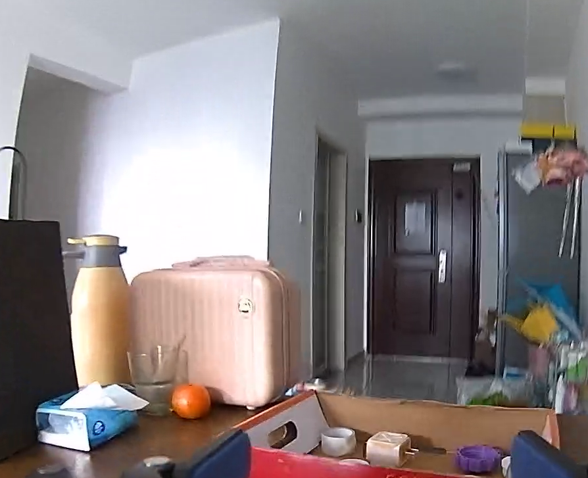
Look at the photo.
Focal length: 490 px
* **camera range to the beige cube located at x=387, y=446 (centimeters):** 53
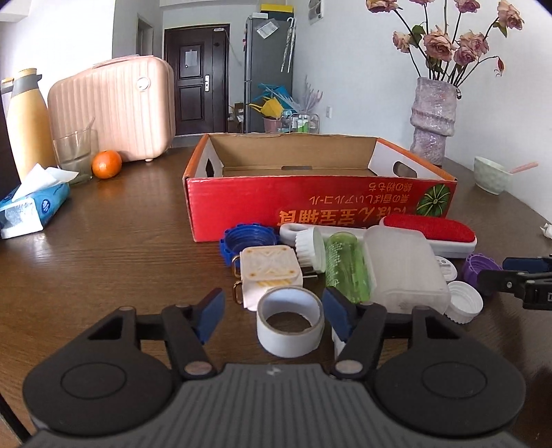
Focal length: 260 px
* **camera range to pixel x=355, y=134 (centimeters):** 149
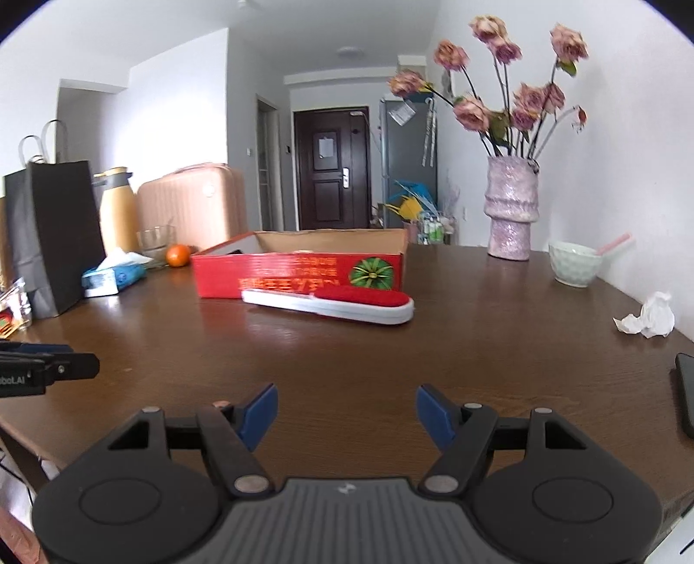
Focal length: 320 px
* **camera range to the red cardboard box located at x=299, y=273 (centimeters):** 44
